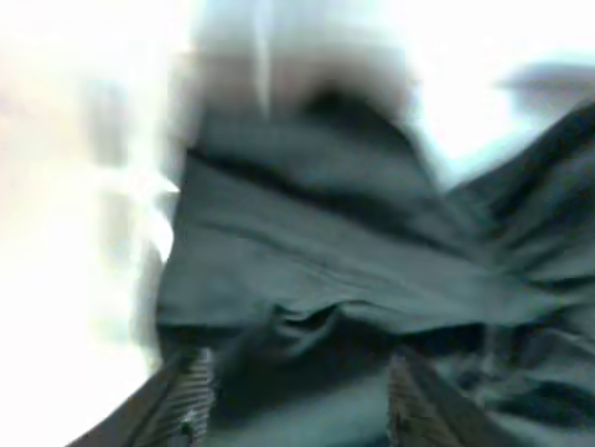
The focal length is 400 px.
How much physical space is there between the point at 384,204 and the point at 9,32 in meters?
0.178

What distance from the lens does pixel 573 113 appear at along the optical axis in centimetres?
20.3

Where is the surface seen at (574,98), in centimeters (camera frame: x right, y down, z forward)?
(13.7, -6.2, 20.0)

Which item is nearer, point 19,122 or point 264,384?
point 19,122

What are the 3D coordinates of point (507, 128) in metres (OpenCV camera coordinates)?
(0.105, -0.047, 0.202)

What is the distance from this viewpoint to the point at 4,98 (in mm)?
164

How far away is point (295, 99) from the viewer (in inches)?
7.13

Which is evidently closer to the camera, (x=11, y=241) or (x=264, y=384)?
(x=11, y=241)

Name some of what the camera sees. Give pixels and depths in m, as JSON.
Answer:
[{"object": "dark garment", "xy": [322, 248], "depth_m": 0.205}]

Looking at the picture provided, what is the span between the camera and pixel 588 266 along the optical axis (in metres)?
0.220

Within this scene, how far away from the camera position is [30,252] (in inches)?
7.61

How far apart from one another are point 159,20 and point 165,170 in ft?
0.207

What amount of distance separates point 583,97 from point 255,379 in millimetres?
226

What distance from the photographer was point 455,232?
0.702 ft

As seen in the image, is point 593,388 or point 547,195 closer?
point 547,195

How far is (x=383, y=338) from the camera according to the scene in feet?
0.770

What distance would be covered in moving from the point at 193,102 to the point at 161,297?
10.4cm

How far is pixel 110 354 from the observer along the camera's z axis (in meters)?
0.226
